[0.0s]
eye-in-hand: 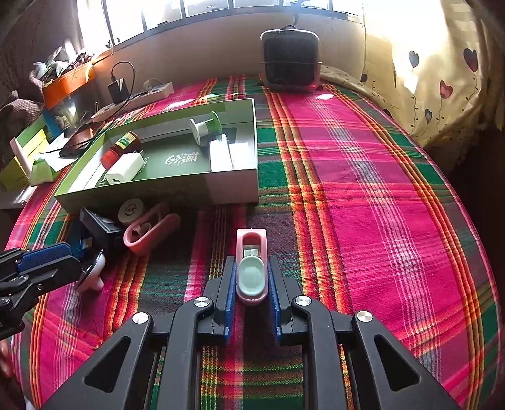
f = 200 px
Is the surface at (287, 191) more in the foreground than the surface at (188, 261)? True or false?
False
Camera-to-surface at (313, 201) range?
~0.161 m
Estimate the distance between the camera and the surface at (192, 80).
~0.508 m
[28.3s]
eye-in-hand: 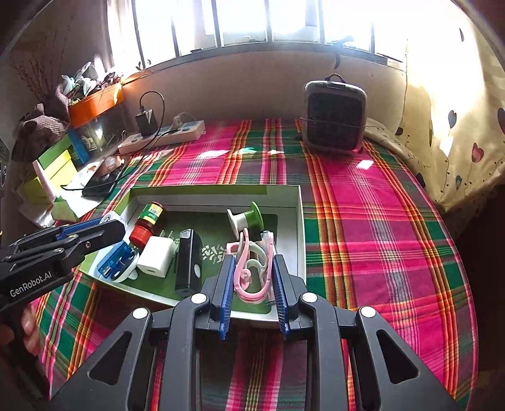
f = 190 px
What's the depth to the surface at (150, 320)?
~0.062 m
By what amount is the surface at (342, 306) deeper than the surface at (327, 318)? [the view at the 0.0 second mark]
~0.038 m
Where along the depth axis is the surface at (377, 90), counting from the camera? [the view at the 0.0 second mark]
~0.434 m
